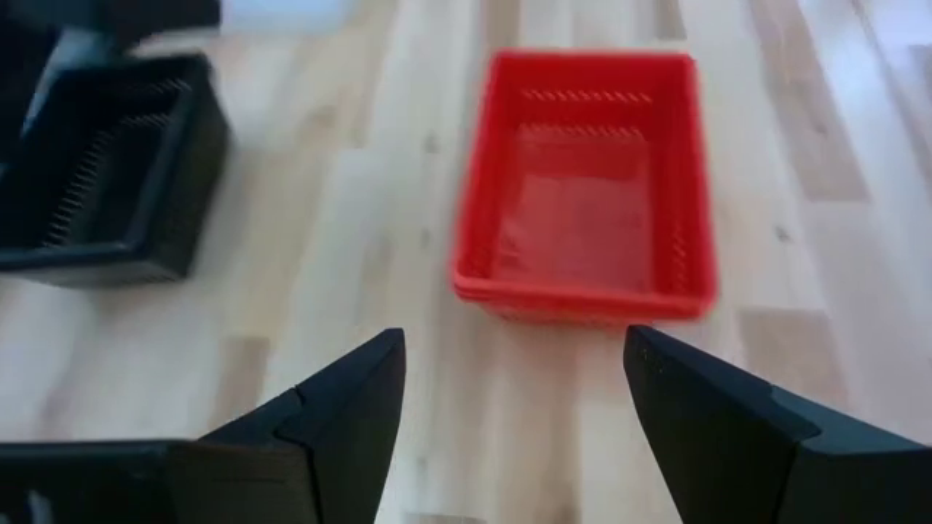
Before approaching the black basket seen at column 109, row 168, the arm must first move 0.278 meters left and 0.006 meters up.
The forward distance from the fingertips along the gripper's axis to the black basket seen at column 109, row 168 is 0.253 meters.
